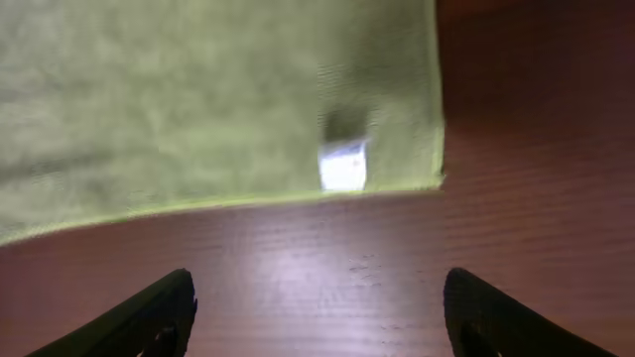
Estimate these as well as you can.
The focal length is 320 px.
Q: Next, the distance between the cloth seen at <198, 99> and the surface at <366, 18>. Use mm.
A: ~94 mm.
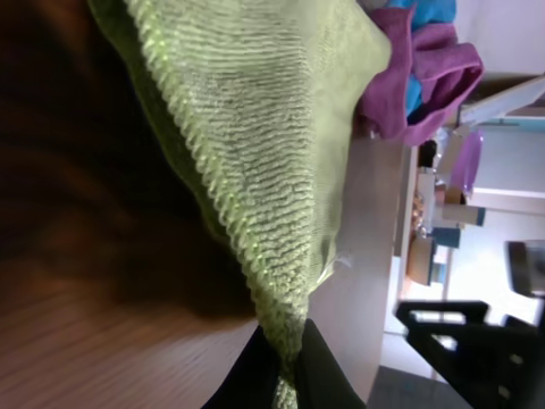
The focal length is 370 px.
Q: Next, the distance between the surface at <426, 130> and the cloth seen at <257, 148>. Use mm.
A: ~417 mm.
